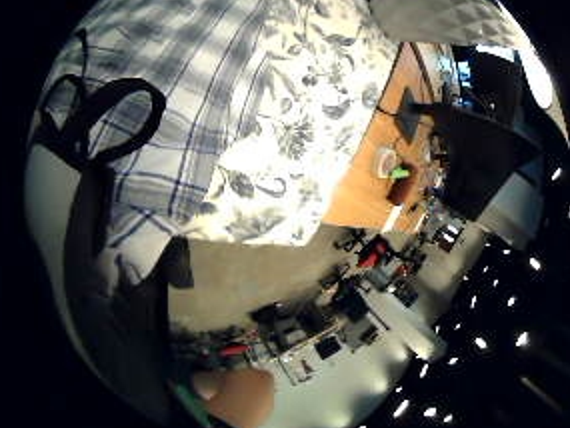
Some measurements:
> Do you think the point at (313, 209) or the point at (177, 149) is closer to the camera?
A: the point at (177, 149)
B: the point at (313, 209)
A
